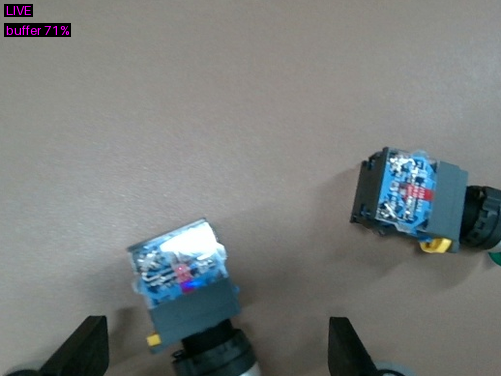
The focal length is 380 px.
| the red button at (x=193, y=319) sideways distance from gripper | 0.9 cm left |
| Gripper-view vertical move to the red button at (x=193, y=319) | up |
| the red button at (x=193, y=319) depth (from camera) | 14.7 cm |
